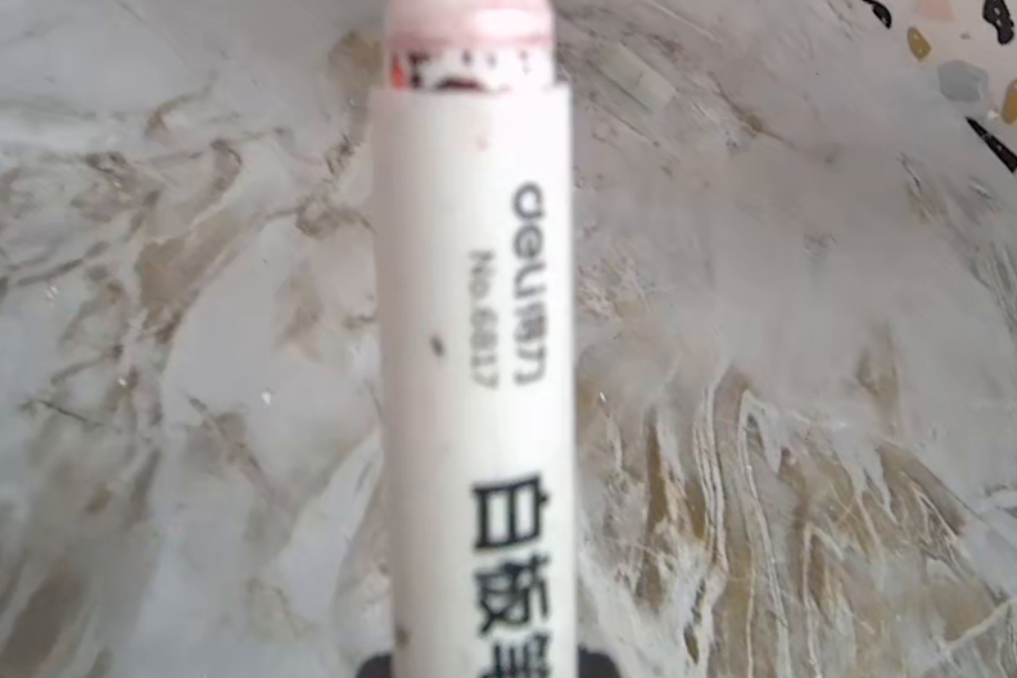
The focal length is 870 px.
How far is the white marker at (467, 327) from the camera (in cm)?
6.3
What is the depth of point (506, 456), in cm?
6.3
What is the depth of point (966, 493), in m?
0.369
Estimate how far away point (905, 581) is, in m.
0.319
